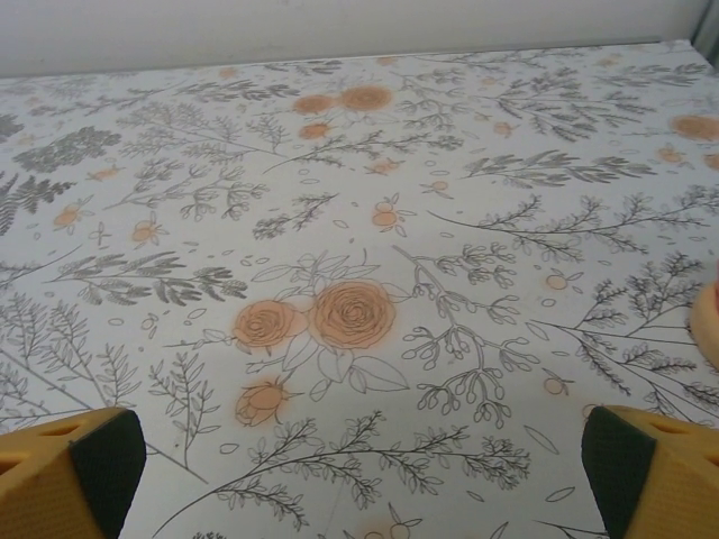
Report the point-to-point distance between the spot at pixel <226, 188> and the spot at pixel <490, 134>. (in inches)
Approximately 6.9 in.

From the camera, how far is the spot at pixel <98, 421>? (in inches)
Approximately 3.3 in.

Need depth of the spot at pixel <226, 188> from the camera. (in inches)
Approximately 10.9 in.

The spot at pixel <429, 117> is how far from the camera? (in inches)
Approximately 12.4 in.

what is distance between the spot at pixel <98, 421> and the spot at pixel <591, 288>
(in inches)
Approximately 7.9 in.

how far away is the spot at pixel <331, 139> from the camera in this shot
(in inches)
Approximately 12.0 in.

